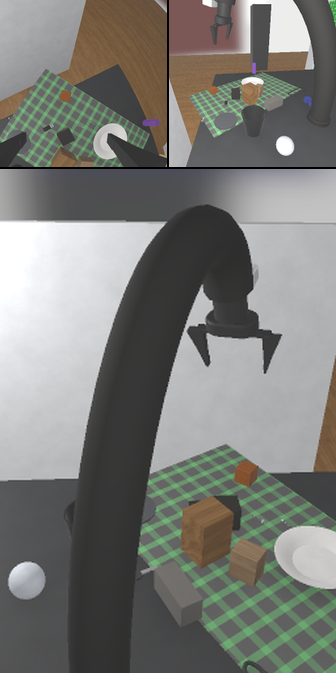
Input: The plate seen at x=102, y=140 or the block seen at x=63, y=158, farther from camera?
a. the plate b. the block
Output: a
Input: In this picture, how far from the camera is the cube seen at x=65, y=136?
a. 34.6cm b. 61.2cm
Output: a
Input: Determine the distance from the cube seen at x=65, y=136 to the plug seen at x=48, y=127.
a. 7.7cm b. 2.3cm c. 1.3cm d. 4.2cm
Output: a
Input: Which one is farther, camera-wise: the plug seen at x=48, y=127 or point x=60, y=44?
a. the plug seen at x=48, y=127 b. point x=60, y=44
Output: b
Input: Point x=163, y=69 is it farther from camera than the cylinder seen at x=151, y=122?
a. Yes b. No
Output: a
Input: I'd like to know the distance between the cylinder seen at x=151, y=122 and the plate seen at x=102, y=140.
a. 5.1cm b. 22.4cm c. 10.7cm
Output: b
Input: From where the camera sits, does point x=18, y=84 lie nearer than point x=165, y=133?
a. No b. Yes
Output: b
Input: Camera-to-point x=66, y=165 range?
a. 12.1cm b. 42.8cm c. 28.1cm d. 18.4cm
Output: c
